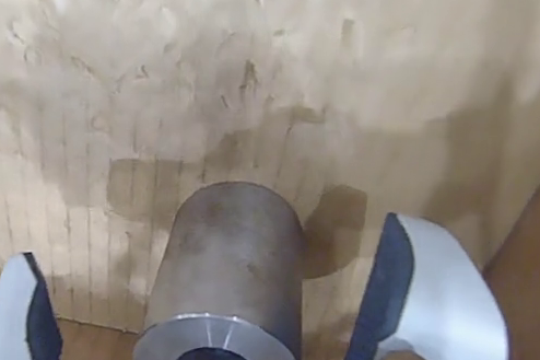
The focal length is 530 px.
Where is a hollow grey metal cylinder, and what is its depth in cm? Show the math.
Location: (225, 306)
Edges: (148, 299), (300, 305)
Apparent size = sqrt((300 - 148)^2 + (305 - 299)^2) = 152 px
Physical size ≈ 3.7 cm
Distance = focal length * physical size / apparent size = 530 * 3.7 / 152 = 12.9 cm
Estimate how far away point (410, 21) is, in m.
0.119
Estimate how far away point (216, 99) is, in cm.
13.5
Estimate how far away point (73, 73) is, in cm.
13.4
